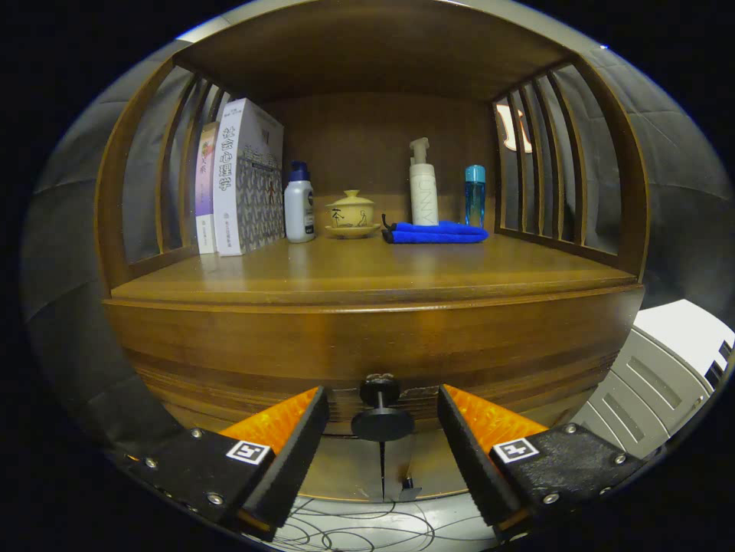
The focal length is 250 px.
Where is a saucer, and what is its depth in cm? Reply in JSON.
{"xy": [347, 232], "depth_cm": 35.6}
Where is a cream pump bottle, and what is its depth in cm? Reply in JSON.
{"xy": [423, 171], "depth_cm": 36.5}
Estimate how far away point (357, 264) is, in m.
0.21
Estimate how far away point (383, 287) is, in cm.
15.0
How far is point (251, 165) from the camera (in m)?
0.27
